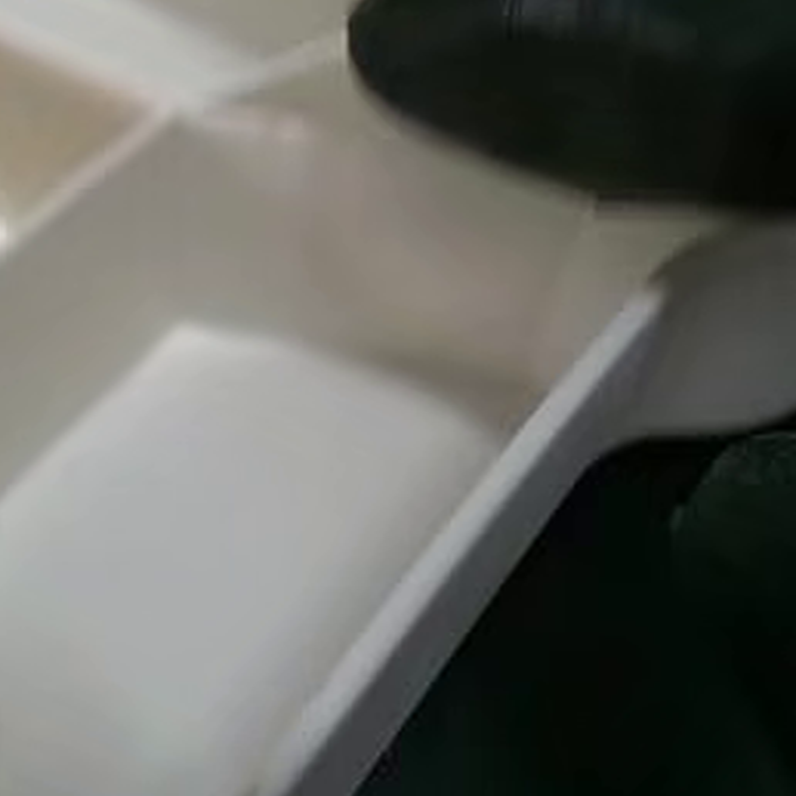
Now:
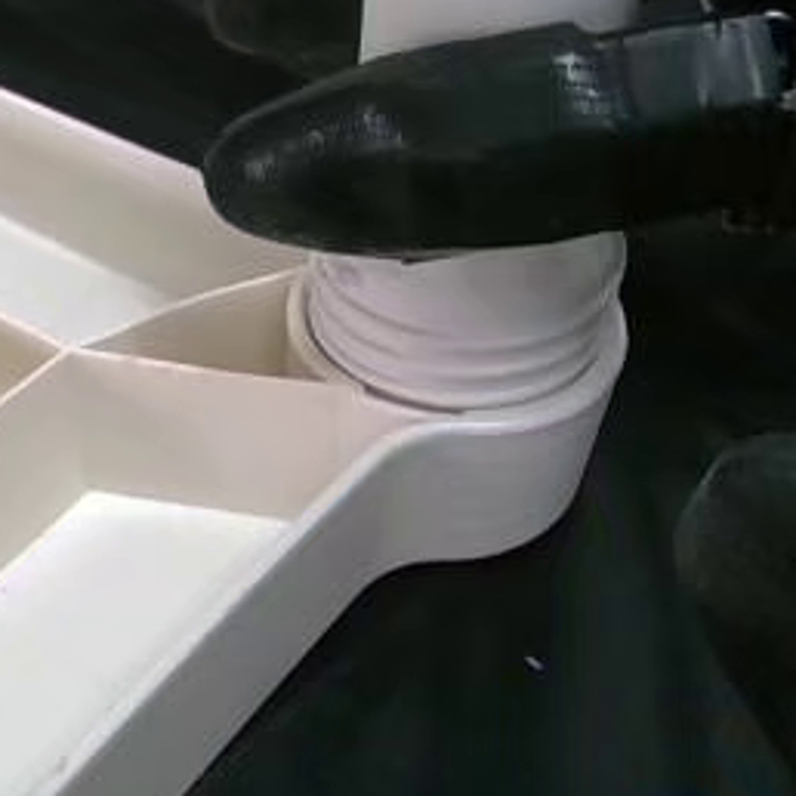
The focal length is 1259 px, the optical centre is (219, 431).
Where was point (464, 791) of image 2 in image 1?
[692, 759]
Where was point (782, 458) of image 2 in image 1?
on the gripper
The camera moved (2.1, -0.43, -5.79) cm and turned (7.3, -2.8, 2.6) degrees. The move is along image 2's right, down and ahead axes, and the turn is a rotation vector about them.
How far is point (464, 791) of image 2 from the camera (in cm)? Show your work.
In image 1: (692, 759)
Lens distortion: small
Without the rotation = (692, 759) rotated by (-7.3, 2.8, -2.6) degrees = (805, 921)
Disparity in x = 805 − 464 = 341 px
Pixels from centre = 805 − 219 = 586 px
Depth = (focal length × move right − pixels from centre × move ahead) / disparity = (1259 × 2.1 − 586 × (-5.79)) / 341 = (2643.9 − (-3392.94)) / 341 = 6036.84 / 341 = 17.7 cm
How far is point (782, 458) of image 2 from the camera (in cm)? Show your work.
In image 1: it moves with the camera, so can't triangulate
Estimated depth ≈ 9.0 cm
